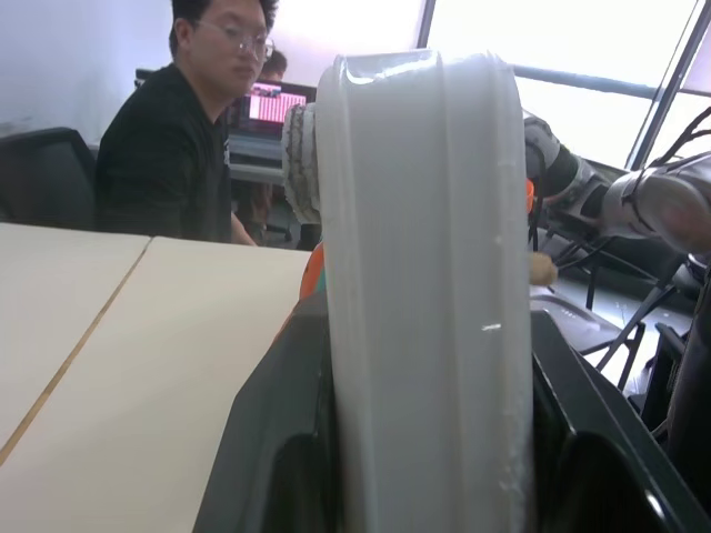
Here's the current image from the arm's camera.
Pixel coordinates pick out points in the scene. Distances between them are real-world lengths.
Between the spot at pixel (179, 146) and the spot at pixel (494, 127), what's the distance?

90.3 centimeters

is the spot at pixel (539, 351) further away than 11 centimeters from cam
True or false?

false

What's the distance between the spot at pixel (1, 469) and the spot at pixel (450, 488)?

39.7 centimeters

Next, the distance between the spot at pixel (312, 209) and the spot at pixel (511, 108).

3.5 centimeters

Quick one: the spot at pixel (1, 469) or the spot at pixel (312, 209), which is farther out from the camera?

the spot at pixel (1, 469)

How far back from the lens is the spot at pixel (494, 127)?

6.1 centimeters

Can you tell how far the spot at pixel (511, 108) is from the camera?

6.1 centimeters

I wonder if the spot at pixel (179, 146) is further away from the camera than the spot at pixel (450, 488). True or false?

true

